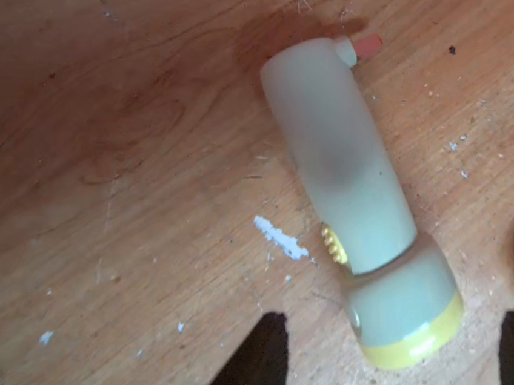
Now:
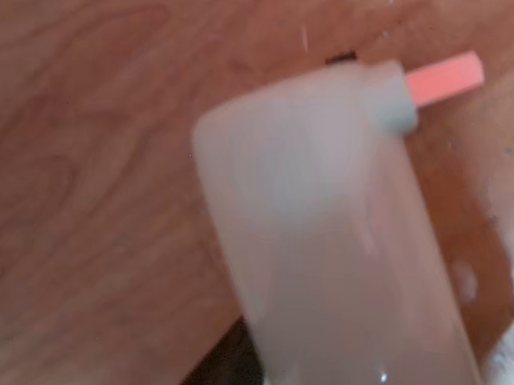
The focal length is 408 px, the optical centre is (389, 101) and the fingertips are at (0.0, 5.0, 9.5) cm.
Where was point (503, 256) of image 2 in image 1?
[404, 156]
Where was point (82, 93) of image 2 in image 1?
[190, 69]
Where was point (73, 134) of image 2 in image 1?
[184, 89]
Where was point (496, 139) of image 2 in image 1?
[397, 95]
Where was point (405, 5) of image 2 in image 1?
[350, 29]
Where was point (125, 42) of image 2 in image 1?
[213, 45]
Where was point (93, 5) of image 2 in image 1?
[198, 26]
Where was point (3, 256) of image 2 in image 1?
[142, 153]
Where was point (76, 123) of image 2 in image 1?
[185, 84]
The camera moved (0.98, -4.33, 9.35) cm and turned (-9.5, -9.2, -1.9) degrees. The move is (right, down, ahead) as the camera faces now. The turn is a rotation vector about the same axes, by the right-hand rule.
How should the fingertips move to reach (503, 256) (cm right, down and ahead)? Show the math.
Same point in image 1: (404, 156)
Lens distortion: small
With the camera's turn undone = (404, 156) rotated by (9.5, 9.2, 1.9) degrees = (470, 90)
Parallax in y = 90 - 256 = -166 px
Pixels from centre = 90 - 101 = -11 px
Depth = (focal length · move down - pixels from centre · move ahead) / parallax = (408 · (-4.33) - (-11) · 9.35) / (-166) = (-1766.64 - (-102.85)) / (-166) = -1663.79 / (-166) = 10.0 cm
Right of the camera ≈ 2.8 cm
Down from the camera ≈ 3.6 cm
Offset = (right, down, depth) - fingertips = (2.8, 3.6, 10.0) - (0.0, 5.0, 9.5) = (2.8, -1.4, 0.5) cm
Would the fingertips close on that exact spot? maybe
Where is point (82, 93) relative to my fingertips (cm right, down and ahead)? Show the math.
Same point in image 1: (190, 69)
Lens distortion: small
With the camera's turn undone = (190, 69) rotated by (9.5, 9.2, 1.9) degrees = (264, -2)
Parallax in x = 264 - 82 = 182 px
Pixels from centre = 264 - 389 = -125 px
Depth = (focal length · move right - pixels from centre · move ahead) / parallax = (408 · 0.98 - (-125) · 9.35) / 182 = (399.84 - (-1168.75)) / 182 = 1568.59 / 182 = 8.6 cm
Right of the camera = (x - centre x) · depth / focal length = (82 - 389) · 8.6 / 408 = -6.5 cm
Down from the camera = (y - centre y) · depth / focal length = (93 - 101) · 8.6 / 408 = -0.2 cm
Offset = (right, down, depth) - fingertips = (-6.5, -0.2, 8.6) - (0.0, 5.0, 9.5) = (-6.5, -5.2, -0.9) cm
Would the fingertips close on that exact spot? no
